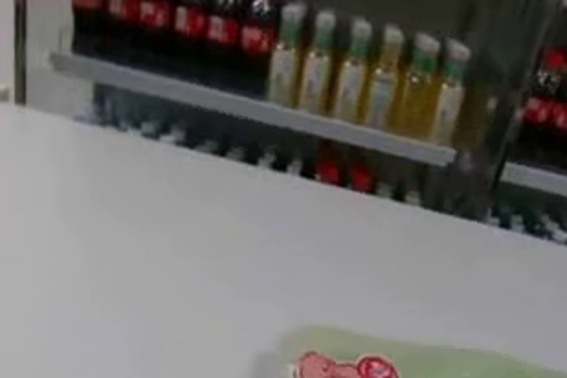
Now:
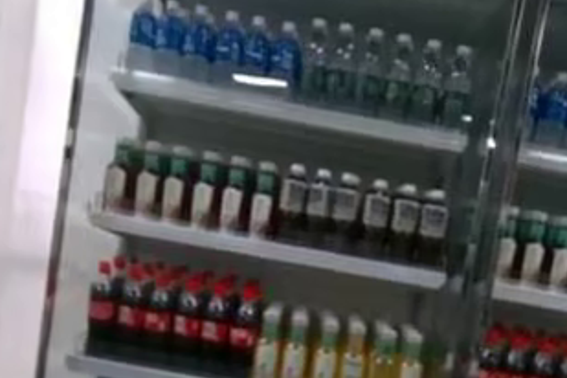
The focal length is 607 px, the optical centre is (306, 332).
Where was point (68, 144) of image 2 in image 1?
out of view
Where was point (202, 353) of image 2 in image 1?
[208, 56]
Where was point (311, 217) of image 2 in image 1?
out of view
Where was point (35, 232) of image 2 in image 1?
out of view
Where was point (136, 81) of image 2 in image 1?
out of view
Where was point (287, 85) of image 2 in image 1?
out of view
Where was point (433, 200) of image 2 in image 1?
out of view
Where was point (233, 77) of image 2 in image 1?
out of view
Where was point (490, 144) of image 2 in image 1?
out of view
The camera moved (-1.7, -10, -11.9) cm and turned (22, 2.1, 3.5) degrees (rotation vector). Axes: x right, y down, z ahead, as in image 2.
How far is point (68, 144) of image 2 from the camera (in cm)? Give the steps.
In image 1: out of view, so can't triangulate
Estimated depth ≈ 137.2 cm
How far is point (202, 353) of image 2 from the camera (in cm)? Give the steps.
In image 1: (208, 56)
Lens distortion: small
With the camera's turn undone = (208, 56) rotated by (-22, -2.1, -3.5) degrees = (186, 311)
Parallax in y = 311 - 353 = -42 px
Pixels from centre = 311 - 332 = -21 px
Depth = (focal length * move down - pixels from centre * move ahead) / parallax = (607 * (-10) - (-21) * (-11.9)) / (-42) = (-6070 - 249.9) / (-42) = -6319.9 / (-42) = 150.5 cm
